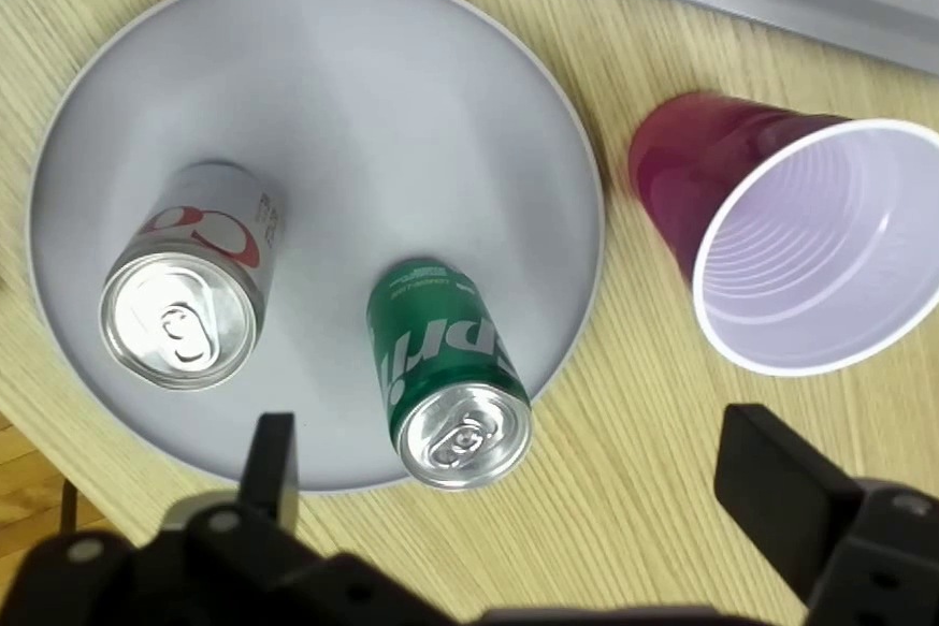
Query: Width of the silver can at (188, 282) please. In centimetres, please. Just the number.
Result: 5.2
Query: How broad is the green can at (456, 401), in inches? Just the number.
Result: 2.1
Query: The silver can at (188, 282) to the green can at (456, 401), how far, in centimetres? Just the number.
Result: 10.5
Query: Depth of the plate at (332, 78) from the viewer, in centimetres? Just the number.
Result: 33.2
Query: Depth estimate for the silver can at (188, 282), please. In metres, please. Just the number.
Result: 0.265
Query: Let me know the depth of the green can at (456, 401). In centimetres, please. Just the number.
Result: 29.0
